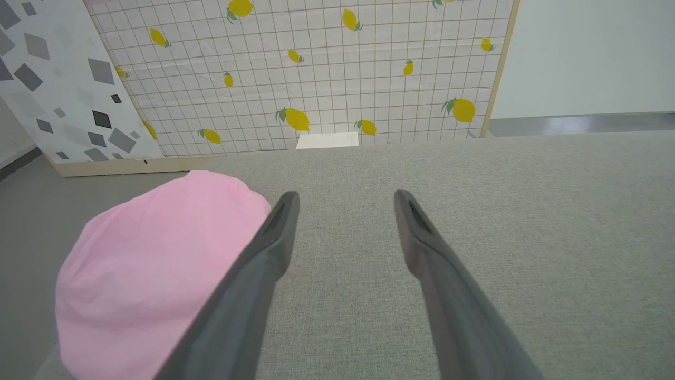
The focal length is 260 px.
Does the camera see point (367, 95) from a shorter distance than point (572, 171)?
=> no
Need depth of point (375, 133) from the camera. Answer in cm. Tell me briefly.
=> Estimated at 96.7 centimeters.
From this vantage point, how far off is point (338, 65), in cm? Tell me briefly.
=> Looks like 82.6 centimeters.
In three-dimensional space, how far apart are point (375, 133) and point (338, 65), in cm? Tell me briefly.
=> Around 27.6 centimeters.
